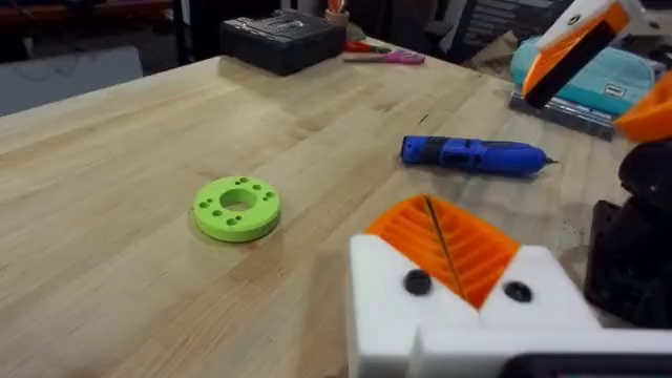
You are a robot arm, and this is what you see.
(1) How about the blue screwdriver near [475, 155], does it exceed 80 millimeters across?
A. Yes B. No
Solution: B.
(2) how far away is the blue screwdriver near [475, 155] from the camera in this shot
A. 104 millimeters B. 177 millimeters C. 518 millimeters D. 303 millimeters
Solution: C.
